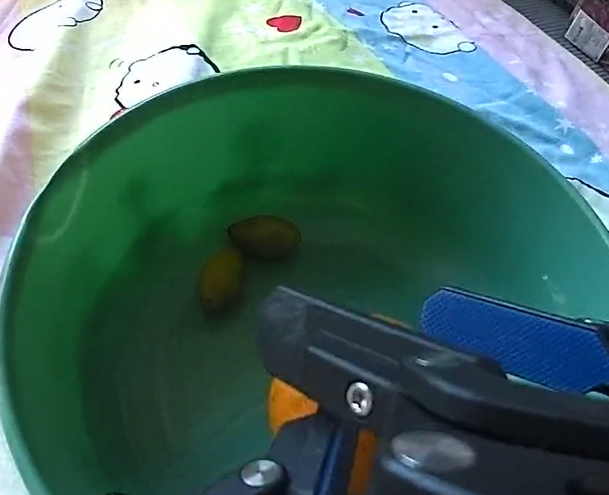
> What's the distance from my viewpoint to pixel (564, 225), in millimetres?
174 mm.
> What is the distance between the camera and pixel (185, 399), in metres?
0.188 m.
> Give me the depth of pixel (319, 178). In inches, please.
9.2 in.
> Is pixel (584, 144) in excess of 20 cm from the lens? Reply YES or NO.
YES.
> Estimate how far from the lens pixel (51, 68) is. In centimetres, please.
27.2 cm.
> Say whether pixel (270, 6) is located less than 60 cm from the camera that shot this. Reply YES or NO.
YES.
